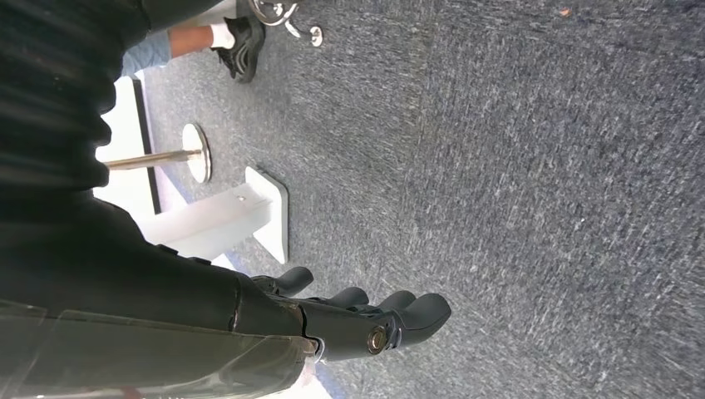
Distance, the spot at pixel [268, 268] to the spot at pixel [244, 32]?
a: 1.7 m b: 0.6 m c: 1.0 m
c

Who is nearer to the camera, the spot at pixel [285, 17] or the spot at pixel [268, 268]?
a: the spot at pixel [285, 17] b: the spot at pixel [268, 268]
a

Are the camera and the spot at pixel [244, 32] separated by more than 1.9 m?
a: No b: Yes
a

